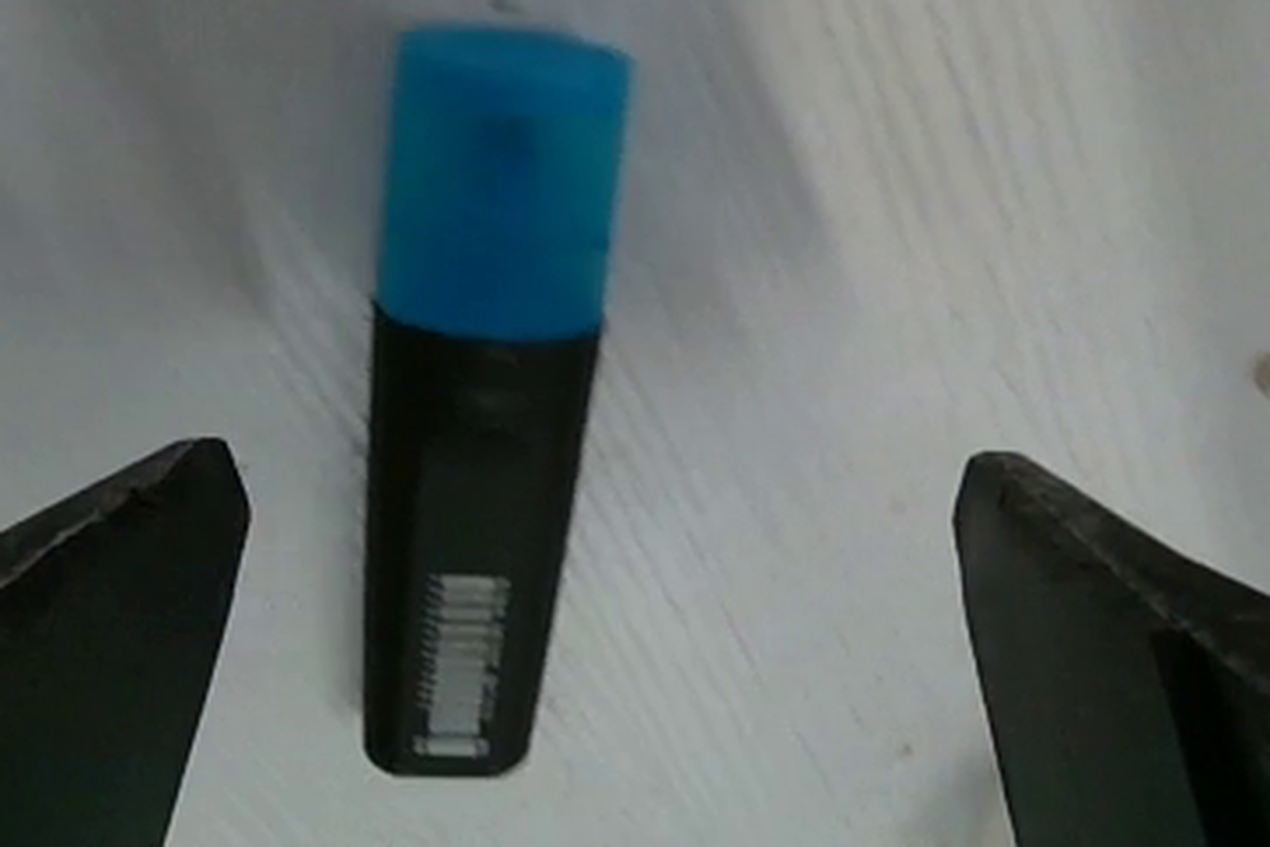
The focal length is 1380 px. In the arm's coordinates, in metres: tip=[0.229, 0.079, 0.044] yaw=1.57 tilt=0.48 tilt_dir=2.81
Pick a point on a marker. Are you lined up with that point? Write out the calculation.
Marker: pixel (509, 117)
Where the gripper would land: (573, 401)
Gap right in the picture: about -0.006 m
Gap up in the picture: about 0.036 m
Picture right, in the arm's axes = (cos(yaw), sin(yaw)) = (cos(1.57), sin(1.57)) = (0.001, 1.000)
Picture up, in the arm's axes = (-sin(yaw), cos(yaw)) = (-1.000, 0.001)
Move = gap right * picture right + gap up * picture up = -0.006 * (0.001, 1.000) + 0.036 * (-1.000, 0.001) = (-0.036, -0.006) m
Goal = tip + move = (0.229, 0.079) + (-0.036, -0.006) = (0.193, 0.073) m
Length of the move = sqrt((-0.036)^2 + (-0.006)^2) = 0.036 m
Lined up (within 0.02 m)? 0.036 >= 0.02, so no
